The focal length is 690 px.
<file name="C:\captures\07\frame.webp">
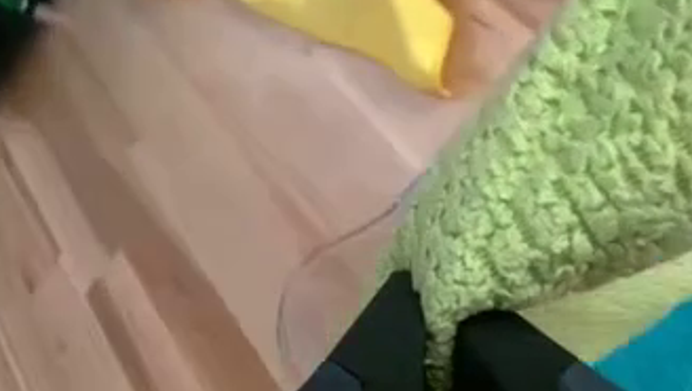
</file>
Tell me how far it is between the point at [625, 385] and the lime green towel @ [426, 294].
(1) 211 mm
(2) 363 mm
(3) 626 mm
1
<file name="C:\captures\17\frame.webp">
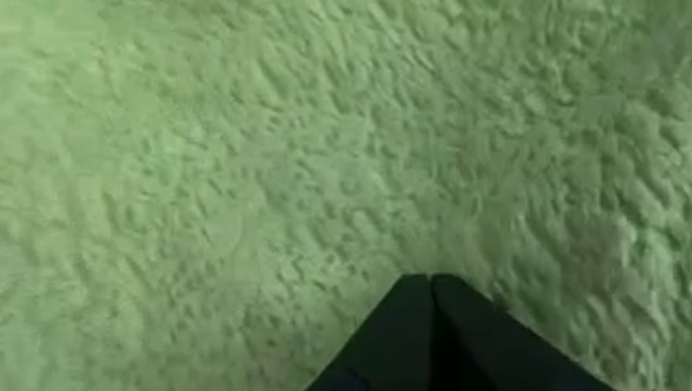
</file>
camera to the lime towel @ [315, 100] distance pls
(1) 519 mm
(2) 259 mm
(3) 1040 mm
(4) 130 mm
4
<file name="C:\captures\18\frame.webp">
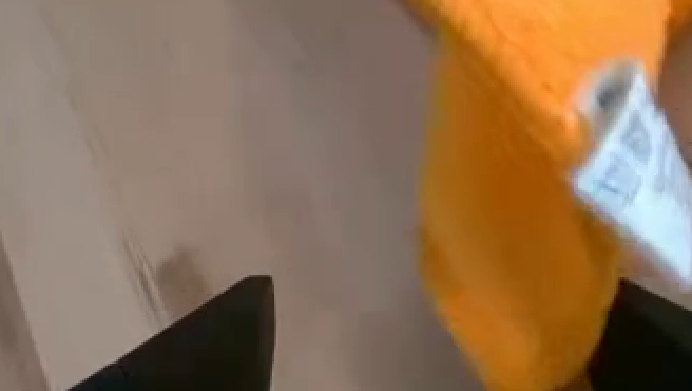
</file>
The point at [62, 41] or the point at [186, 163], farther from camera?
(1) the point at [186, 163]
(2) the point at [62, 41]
2
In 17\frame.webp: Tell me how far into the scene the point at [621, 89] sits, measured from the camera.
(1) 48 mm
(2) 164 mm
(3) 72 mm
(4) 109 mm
4
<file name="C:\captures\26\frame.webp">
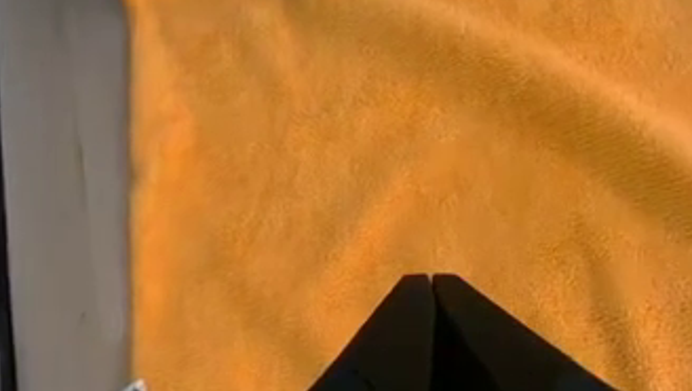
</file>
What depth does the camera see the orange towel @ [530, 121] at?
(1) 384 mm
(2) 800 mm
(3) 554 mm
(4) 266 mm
4
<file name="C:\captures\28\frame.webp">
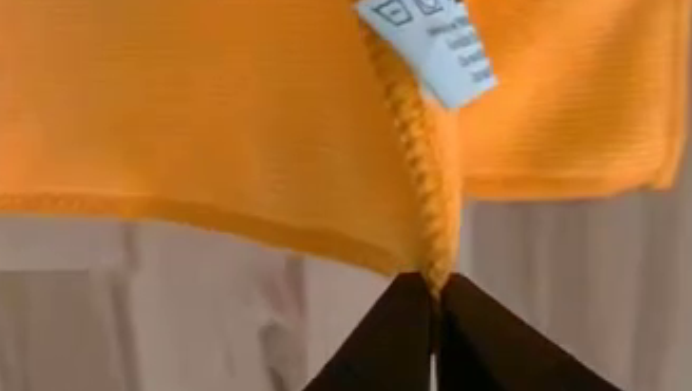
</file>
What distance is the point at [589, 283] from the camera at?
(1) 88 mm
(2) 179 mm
2
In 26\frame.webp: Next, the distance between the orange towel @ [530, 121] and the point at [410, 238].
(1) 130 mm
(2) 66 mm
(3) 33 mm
2
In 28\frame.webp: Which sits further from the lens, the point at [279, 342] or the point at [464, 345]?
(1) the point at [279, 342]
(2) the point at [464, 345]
1
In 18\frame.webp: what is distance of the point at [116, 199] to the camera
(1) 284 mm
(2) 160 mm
2
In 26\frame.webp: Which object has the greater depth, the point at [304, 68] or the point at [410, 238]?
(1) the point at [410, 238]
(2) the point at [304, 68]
2
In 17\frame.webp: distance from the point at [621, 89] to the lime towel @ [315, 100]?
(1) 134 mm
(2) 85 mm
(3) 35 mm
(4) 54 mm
4
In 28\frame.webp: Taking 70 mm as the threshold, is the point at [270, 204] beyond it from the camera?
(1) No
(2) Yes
2
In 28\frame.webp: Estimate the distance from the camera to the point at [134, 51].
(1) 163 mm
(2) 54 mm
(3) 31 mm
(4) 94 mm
1
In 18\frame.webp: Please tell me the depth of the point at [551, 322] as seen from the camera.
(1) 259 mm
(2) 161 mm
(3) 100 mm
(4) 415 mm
3
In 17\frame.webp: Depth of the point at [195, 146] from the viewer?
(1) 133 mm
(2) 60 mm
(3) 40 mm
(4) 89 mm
1
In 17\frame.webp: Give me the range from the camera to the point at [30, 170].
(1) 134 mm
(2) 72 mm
1
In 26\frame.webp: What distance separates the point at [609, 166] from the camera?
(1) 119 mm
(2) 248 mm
2
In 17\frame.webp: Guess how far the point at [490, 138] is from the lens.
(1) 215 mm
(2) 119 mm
2
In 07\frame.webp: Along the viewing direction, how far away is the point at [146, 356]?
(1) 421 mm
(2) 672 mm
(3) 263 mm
1
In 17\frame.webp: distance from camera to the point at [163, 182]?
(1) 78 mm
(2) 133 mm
2
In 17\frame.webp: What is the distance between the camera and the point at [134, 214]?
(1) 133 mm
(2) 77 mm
1
